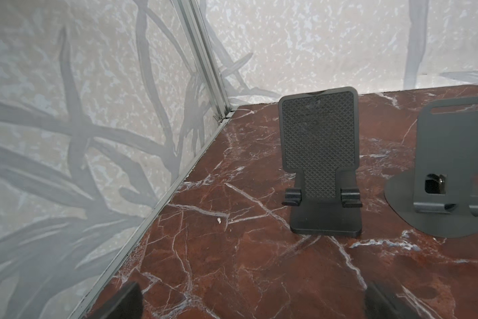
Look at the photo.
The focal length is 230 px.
Prompt: Could you work out how far sideways the hand has to go to line up with the black stand near (318, 116)?
Response: 5.8 centimetres to the right

Prompt: Along the tool's pointing axis, how far past the tip is the black stand near (318, 116)?
Response: 13.5 centimetres

Prompt: What is the up/down distance the TCP must travel in the tool frame to align with the black stand near (318, 116)?
Response: 3.3 centimetres up

